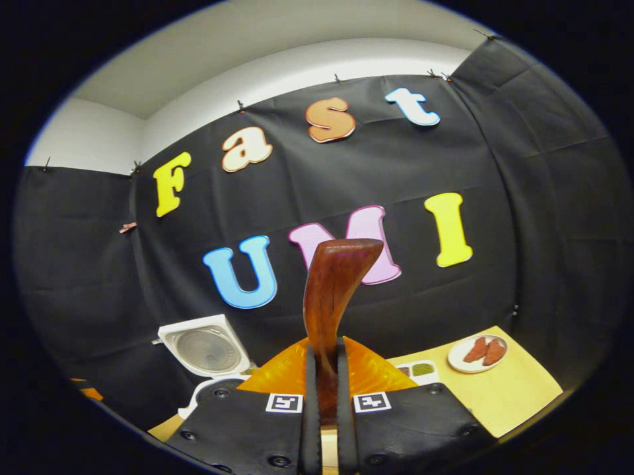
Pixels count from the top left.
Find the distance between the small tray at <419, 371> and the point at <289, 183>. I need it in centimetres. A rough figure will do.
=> Approx. 89 cm.
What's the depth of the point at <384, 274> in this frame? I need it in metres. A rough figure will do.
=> Approx. 0.73 m.
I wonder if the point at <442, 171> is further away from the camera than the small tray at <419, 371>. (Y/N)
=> Y.
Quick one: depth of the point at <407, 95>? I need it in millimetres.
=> Approx. 724 mm.
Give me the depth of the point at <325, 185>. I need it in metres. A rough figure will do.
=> Approx. 0.78 m.
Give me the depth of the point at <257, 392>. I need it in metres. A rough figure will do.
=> Approx. 0.06 m.
